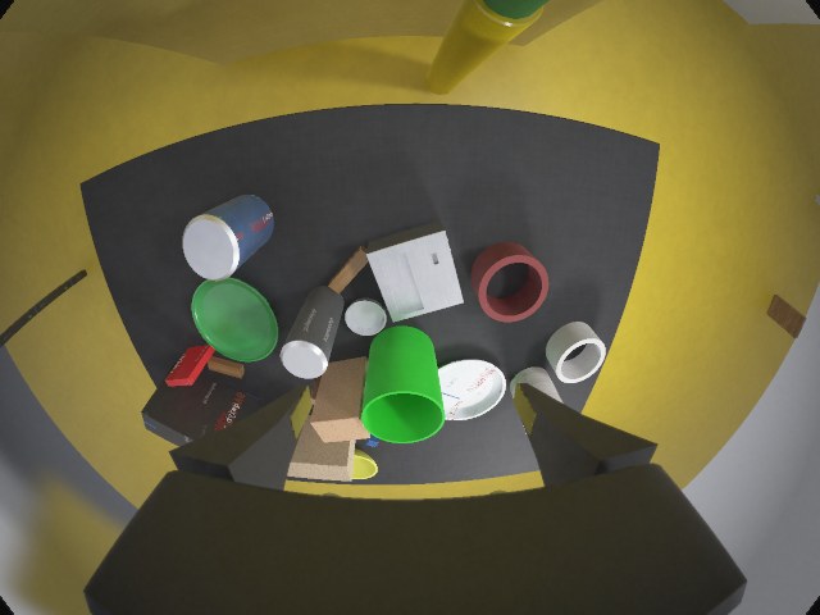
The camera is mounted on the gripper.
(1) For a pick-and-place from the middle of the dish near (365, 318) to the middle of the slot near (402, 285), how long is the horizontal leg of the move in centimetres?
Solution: 8
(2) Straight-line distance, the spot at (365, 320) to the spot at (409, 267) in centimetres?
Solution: 12
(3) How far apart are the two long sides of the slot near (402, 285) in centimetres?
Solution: 3
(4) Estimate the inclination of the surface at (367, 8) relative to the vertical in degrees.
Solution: 0
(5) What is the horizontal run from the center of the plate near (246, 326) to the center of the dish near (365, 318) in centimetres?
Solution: 21
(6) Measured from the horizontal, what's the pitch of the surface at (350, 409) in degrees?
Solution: 90
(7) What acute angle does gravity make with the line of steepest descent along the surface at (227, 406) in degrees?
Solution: 0
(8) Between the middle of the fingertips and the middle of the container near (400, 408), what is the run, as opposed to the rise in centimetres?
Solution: 21
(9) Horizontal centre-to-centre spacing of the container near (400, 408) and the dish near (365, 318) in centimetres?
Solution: 9
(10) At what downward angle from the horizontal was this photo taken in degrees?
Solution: 60
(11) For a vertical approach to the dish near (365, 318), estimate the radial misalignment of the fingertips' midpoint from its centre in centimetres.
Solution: 15
